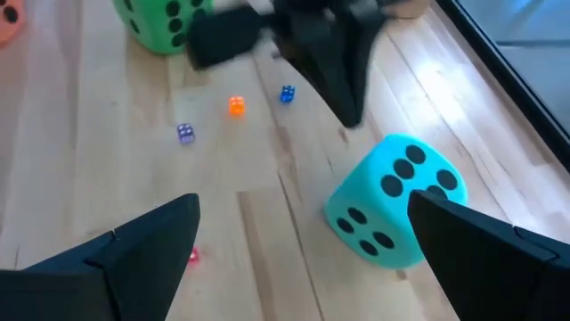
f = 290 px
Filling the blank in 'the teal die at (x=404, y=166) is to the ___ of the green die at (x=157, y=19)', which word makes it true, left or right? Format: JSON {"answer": "right"}
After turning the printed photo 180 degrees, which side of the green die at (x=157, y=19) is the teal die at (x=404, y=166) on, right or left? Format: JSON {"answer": "left"}
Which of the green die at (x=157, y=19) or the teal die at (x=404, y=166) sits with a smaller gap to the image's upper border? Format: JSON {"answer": "the green die"}
